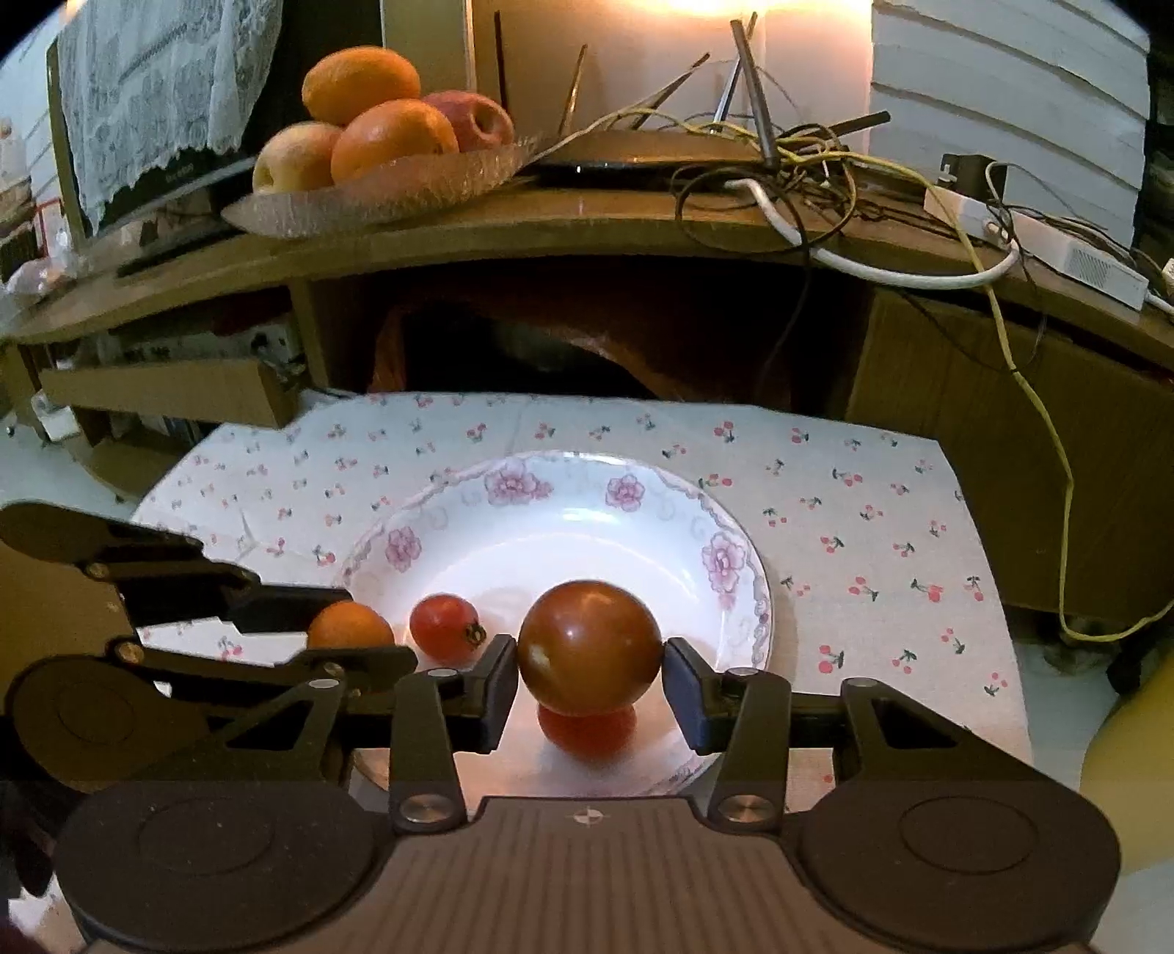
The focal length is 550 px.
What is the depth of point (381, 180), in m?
0.254
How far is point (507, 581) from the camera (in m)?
0.249
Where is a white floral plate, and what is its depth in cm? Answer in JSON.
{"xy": [660, 499], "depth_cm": 25.3}
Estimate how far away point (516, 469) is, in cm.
27.1
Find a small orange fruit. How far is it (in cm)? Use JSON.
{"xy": [348, 625], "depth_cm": 17.6}
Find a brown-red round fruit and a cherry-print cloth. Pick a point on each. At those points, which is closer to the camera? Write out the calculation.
Brown-red round fruit: pixel (591, 646), depth ≈ 12.6 cm
Cherry-print cloth: pixel (866, 514), depth ≈ 26.9 cm
Compare the depths: 12.6 < 26.9
Closer: brown-red round fruit
